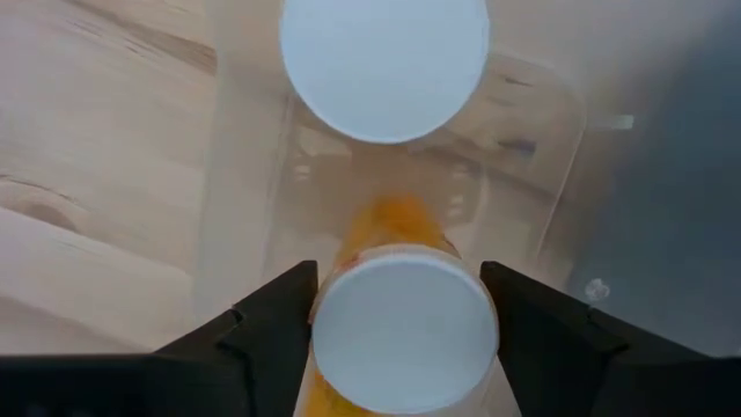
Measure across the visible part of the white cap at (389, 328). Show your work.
Real size ≈ 4.1 cm
Opposite edges: (313, 328), (497, 328)
Size in the image = 497 - 313 = 184 px
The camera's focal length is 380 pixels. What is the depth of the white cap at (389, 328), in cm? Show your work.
Depth = focal length * real size / size in the image = 380 * 4.1 / 184 = 8.5 cm
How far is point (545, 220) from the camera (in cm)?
16.0
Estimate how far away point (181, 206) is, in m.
0.16
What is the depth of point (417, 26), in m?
0.08
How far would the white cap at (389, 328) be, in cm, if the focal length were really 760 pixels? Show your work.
Depth = focal length * real size / size in the image = 760 * 4.1 / 184 = 16.9 cm
